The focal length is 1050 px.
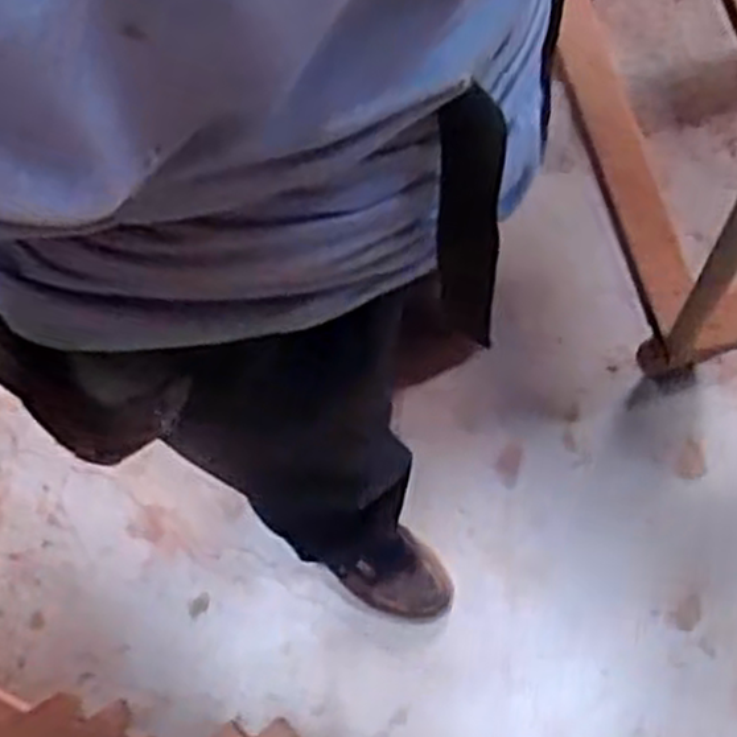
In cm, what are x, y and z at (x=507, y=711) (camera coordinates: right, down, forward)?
(17.0, 41.8, 124.6)

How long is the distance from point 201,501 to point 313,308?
0.87m

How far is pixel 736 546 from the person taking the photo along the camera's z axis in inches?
49.28

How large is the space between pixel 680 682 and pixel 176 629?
0.62 m

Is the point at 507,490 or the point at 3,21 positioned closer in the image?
the point at 3,21

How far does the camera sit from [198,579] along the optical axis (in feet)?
4.34

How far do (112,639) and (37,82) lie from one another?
3.683ft

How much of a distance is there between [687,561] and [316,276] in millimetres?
917

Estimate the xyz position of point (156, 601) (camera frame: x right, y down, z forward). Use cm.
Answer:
(-25.6, 28.7, 130.2)

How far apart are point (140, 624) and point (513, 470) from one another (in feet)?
1.62

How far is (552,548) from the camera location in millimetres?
1298

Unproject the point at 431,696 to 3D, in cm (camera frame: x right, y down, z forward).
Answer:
(7.7, 40.0, 125.5)

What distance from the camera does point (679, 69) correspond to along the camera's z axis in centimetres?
146.2

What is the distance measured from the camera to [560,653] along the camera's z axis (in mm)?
1261

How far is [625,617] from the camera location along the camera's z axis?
1.26 meters

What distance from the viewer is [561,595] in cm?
128.0

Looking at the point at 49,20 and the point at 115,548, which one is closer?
the point at 49,20

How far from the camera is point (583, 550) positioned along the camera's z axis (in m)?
1.29

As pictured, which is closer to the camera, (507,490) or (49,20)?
(49,20)

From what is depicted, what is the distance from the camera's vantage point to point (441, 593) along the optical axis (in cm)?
126.7

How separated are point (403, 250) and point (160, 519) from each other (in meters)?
0.92
